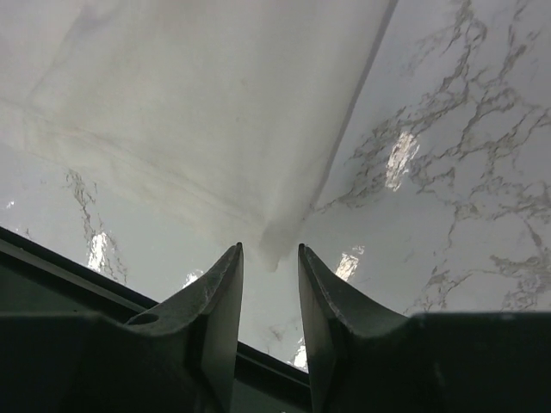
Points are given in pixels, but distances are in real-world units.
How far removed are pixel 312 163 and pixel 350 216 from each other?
0.106ft

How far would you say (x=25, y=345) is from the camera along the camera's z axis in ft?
0.11

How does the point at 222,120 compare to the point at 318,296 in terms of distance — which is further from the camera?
the point at 222,120

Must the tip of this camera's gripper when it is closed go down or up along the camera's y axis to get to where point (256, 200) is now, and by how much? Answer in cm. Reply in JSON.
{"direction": "up", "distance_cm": 2.4}

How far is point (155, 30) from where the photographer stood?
0.16m

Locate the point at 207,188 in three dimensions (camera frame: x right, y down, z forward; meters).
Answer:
(-0.036, -0.010, 0.182)

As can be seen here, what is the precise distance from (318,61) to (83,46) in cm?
12.3

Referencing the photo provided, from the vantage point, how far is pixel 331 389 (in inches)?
2.52

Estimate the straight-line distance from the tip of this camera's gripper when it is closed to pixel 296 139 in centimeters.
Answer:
5.7

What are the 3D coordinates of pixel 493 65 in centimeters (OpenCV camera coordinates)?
(8.9, -5.7, 13.5)

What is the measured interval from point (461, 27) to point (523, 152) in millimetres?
58

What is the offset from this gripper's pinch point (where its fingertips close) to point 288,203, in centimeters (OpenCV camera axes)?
(1.0, -2.3, 2.5)

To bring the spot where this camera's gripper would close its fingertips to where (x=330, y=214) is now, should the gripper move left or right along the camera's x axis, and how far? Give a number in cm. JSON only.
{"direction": "right", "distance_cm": 3.0}

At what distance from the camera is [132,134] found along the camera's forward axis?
0.18 m

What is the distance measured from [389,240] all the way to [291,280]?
0.188 feet

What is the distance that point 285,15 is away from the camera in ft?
0.48

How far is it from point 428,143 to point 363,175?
31 millimetres

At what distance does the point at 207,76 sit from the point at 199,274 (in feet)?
0.36

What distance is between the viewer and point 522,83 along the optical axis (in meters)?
0.13

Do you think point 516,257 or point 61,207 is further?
point 61,207

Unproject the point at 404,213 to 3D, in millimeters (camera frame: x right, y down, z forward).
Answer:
(63, 3, 162)

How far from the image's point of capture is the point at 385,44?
141mm

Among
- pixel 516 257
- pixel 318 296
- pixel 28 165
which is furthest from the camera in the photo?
pixel 28 165

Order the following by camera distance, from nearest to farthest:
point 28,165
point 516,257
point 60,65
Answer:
point 516,257
point 60,65
point 28,165

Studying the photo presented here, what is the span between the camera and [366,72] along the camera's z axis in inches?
5.76

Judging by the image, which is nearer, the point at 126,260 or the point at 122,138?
the point at 122,138

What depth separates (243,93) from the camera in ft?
0.53
